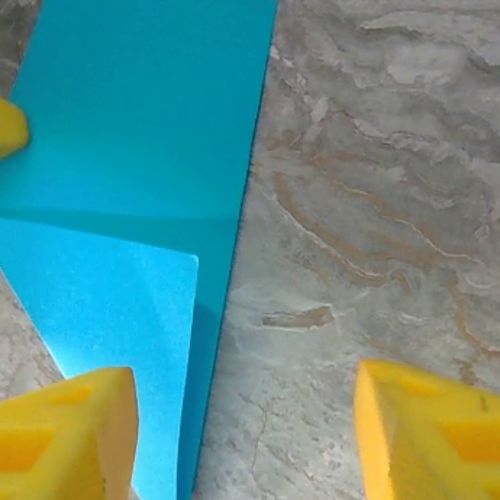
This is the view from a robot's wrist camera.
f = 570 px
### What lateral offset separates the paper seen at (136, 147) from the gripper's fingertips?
Left 1.5 in.

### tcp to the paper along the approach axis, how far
Approximately 4.9 in.

